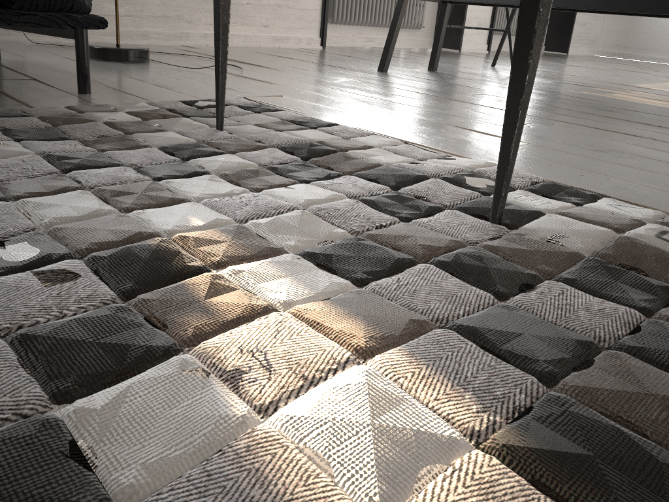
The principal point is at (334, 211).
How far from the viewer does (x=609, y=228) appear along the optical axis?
2.63 ft

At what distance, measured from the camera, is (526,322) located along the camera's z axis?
1.79 feet

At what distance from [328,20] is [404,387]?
451 centimetres

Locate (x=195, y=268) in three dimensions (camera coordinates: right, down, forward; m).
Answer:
(-0.14, 0.06, 0.59)

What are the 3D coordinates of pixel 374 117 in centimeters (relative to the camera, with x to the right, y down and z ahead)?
(12, -27, 166)

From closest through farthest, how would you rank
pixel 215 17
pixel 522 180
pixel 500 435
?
pixel 500 435 < pixel 522 180 < pixel 215 17

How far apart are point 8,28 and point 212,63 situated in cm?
119

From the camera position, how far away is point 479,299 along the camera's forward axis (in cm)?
58

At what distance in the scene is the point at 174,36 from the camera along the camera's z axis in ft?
11.5

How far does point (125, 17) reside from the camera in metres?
3.28

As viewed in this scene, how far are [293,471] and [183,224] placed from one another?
0.42 meters

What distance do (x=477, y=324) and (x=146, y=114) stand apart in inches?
41.4

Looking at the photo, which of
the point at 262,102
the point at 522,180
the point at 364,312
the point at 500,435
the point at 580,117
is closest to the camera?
the point at 500,435

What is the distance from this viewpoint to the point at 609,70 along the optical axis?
15.7 feet

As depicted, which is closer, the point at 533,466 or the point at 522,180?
the point at 533,466

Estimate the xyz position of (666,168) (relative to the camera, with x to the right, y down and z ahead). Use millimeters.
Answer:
(777, -101, 1354)

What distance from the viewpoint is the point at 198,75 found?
2.24 m

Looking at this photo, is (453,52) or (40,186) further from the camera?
(453,52)

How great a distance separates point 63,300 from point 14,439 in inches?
6.9

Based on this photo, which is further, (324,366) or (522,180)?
(522,180)

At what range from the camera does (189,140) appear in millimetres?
1148

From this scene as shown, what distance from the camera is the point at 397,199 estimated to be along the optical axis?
0.88 metres

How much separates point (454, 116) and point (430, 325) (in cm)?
138
